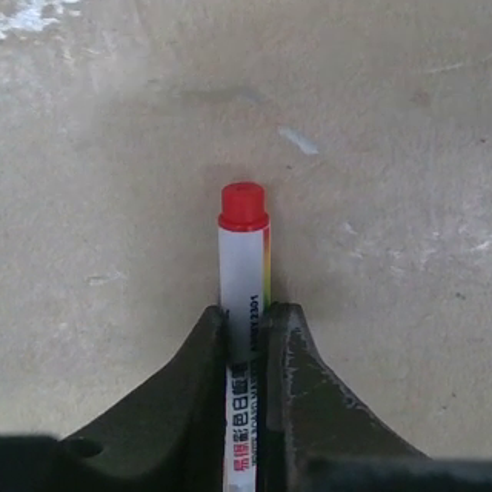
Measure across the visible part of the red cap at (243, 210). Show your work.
Physical span ≈ 1.0 cm
Opposite edges: (243, 182), (243, 231)
Span in pixels = 231 - 182 = 49 px
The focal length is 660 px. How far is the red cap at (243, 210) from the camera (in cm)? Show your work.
Distance from the camera = focal length · physical span / span in pixels = 660 · 1.0 / 49 = 13.5 cm
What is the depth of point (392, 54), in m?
0.135
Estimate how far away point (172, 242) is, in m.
0.144
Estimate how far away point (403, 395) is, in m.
0.163
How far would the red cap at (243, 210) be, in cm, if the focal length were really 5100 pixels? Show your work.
Distance from the camera = focal length · physical span / span in pixels = 5100 · 1.0 / 49 = 104.1 cm
